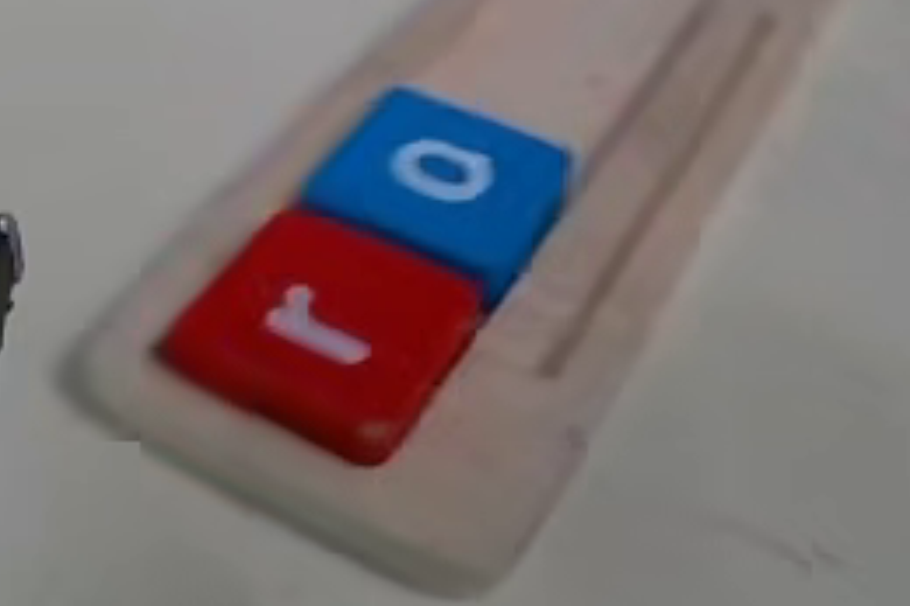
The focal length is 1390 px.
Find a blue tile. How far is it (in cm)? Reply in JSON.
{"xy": [460, 187], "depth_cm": 19.9}
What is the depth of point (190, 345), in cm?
17.2
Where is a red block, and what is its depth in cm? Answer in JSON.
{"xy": [330, 334], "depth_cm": 17.5}
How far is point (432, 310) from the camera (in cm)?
18.0
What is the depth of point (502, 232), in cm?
19.3
